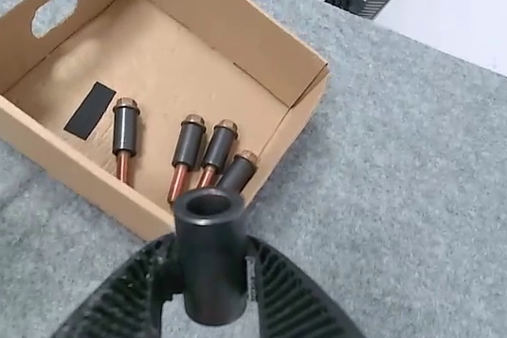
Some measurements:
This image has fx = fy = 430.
Query: Is the flat black rectangle at (91, 111)'s width under 0.0079 m? Return a boolean.
Result: false
Query: the black cylindrical sleeve at (213, 262) or the flat black rectangle at (91, 111) nearer to camera
Result: the black cylindrical sleeve
Query: Estimate the distance that separates the flat black rectangle at (91, 111) and the black cylindrical sleeve at (213, 262). Report lengths in meters.
Result: 0.248 m
